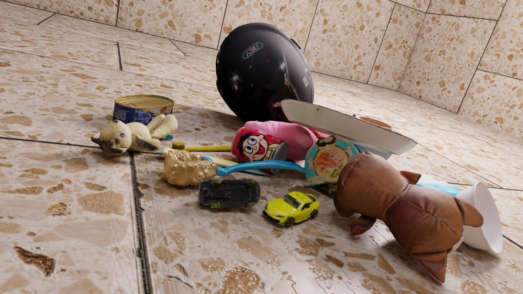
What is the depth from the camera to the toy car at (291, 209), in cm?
56.2
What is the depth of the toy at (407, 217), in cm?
55.7
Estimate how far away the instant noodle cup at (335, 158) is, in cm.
71.5
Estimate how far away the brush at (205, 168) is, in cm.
61.8
